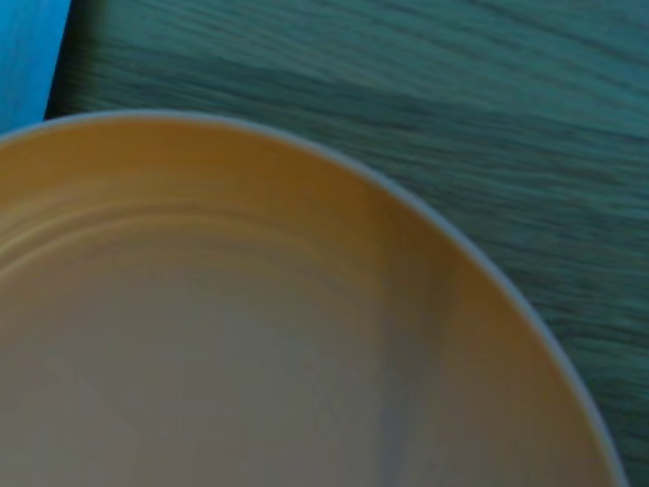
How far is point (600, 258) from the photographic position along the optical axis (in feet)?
0.508

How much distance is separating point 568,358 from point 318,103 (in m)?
0.078

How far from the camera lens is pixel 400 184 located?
167 mm

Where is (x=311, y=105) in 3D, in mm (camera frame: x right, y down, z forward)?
(-3, -32, 173)

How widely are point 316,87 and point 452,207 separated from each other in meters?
0.042

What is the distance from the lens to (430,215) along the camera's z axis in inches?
6.27

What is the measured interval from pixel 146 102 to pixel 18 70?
3.1cm

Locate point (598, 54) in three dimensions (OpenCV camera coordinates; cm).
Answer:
(5.6, -3.9, 15.6)

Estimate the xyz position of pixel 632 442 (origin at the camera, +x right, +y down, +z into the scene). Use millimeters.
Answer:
(62, 40, 152)

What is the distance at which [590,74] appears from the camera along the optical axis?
15.7cm

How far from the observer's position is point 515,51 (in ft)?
0.529

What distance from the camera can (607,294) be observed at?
0.506ft

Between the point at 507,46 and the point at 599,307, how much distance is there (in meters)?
0.058

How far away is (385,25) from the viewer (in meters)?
0.169

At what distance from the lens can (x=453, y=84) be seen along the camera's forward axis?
0.165 m

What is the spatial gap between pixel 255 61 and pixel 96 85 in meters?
0.043

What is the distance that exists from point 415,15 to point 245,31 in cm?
4.0

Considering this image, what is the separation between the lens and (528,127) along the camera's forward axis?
160 millimetres
